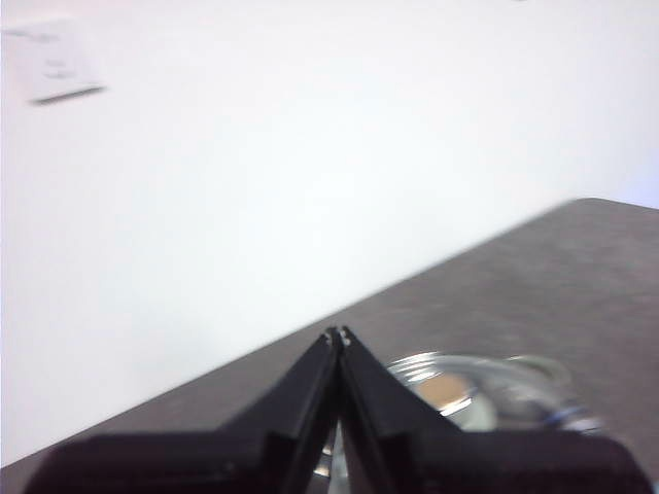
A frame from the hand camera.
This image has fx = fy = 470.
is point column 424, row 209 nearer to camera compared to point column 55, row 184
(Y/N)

N

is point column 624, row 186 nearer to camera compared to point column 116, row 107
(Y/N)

N

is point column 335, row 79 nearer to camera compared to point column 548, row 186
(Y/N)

Y

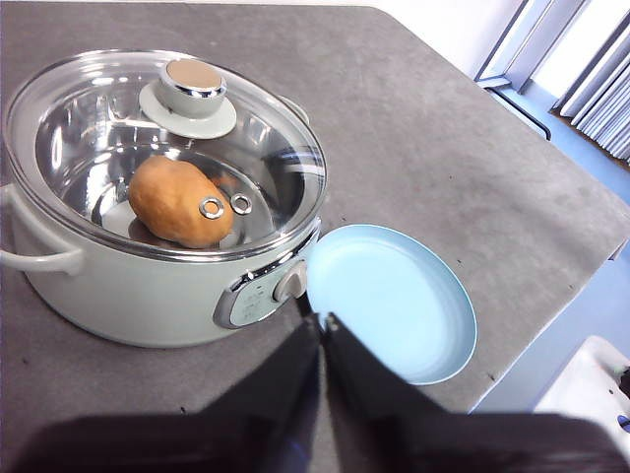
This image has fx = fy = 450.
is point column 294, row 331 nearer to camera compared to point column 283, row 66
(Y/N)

Y

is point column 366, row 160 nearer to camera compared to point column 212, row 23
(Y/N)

Y

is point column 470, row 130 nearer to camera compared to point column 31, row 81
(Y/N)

N

